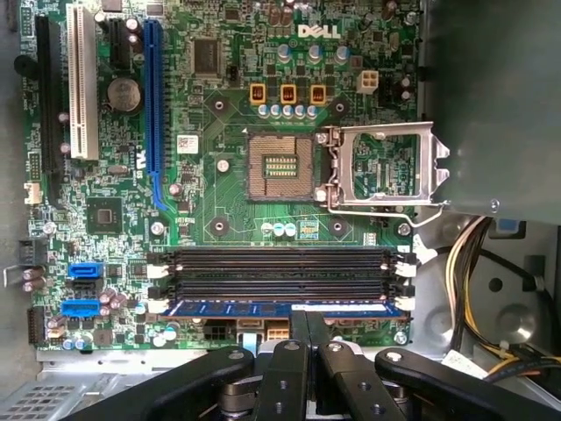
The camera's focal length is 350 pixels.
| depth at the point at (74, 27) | 19.7 cm. |
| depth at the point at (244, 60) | 21.1 cm. |
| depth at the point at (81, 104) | 19.7 cm. |
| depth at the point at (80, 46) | 19.6 cm. |
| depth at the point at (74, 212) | 21.4 cm. |
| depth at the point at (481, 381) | 9.1 cm. |
